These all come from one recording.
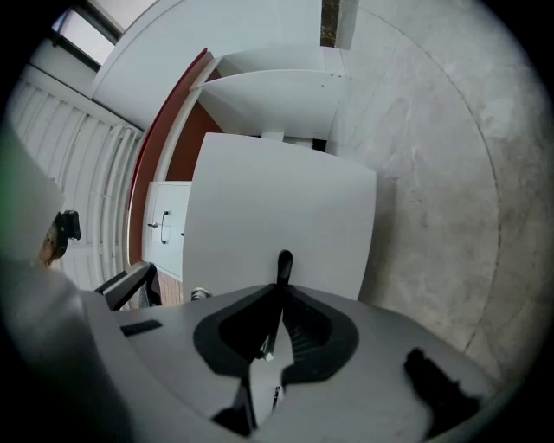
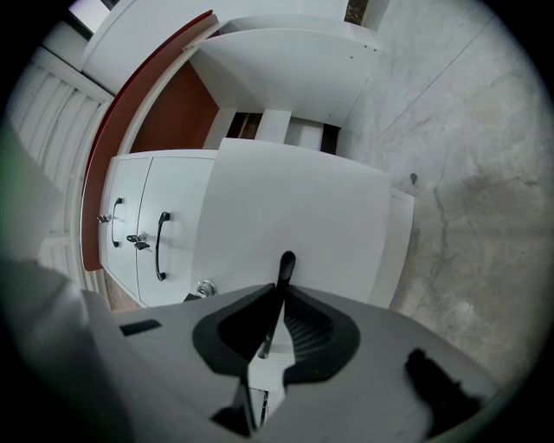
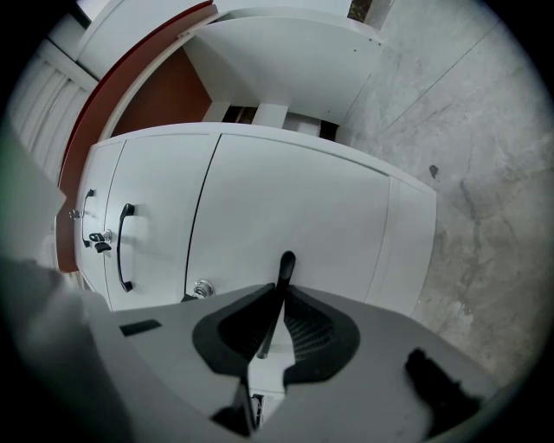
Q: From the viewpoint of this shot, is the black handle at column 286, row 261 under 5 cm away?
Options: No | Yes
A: No
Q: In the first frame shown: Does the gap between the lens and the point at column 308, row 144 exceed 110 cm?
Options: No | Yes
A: No
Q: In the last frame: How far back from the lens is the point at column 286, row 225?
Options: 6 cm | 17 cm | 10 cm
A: 10 cm
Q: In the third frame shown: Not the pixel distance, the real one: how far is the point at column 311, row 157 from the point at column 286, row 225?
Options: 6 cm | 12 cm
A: 6 cm
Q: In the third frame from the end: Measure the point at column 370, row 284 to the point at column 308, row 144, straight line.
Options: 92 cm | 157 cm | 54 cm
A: 92 cm
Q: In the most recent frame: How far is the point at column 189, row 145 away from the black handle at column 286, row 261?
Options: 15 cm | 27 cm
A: 15 cm
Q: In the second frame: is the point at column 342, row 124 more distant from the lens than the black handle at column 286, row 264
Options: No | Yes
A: Yes
